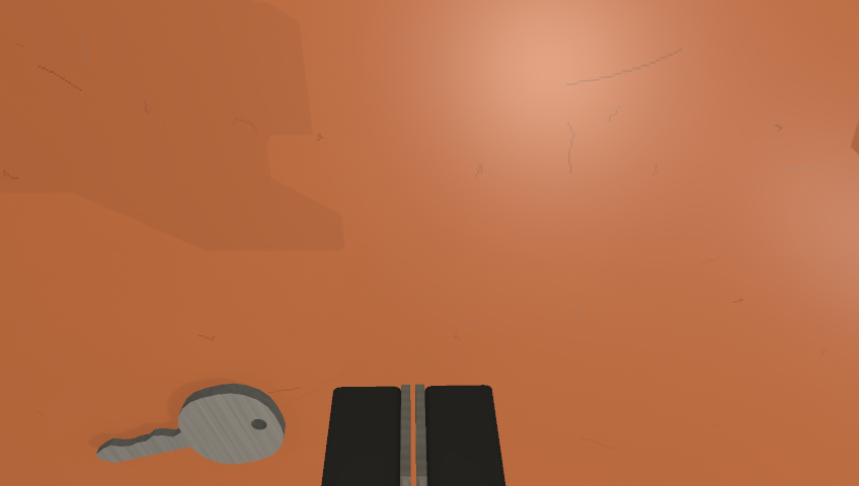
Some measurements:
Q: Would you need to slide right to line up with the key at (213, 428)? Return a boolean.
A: false
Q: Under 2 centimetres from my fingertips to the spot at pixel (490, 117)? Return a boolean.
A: false
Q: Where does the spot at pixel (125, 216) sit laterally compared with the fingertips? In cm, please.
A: left by 6.0 centimetres
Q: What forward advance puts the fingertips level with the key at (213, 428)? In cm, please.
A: approx. 2.7 centimetres
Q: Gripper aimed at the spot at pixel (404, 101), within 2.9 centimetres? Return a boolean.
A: false
